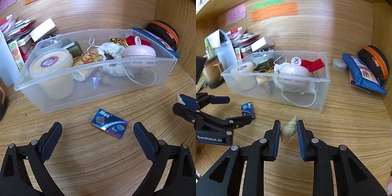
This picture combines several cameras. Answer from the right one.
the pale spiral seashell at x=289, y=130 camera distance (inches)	4.4
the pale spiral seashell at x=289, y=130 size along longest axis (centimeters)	3.1
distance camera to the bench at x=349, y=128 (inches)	5.7
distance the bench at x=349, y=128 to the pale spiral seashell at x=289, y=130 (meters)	0.124
